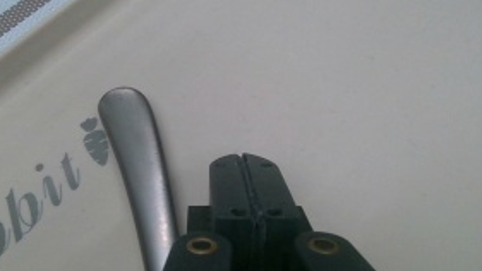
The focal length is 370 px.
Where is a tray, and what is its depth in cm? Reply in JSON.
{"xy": [395, 88], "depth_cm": 13.2}
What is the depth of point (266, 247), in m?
0.075
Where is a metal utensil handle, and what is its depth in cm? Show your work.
Position in the image: (134, 160)
Edge pixels: (127, 188), (167, 176)
Size in pixels = sqrt((167 - 127)**2 + (188 - 176)**2) = 42 px
Real size ~ 1.4 cm
Distance from the camera = focal length * real size / size in pixels = 370 * 1.4 / 42 = 12.3 cm
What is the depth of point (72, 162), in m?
0.129
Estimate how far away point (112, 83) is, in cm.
14.2
